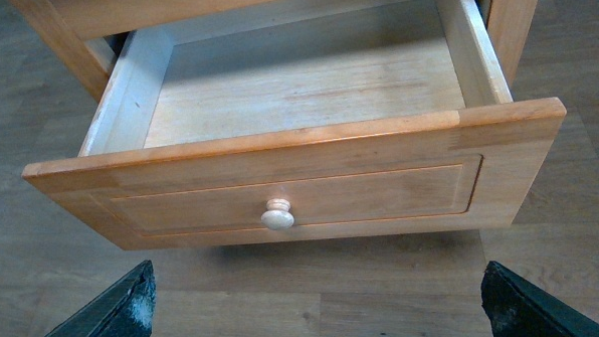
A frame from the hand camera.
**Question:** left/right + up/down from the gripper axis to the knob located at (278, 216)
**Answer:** left 0.3 in; down 4.1 in

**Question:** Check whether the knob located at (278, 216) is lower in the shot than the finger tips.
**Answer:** no

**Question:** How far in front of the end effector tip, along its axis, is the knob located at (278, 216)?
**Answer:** 6.7 in

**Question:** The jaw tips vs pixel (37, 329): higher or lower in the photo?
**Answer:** higher

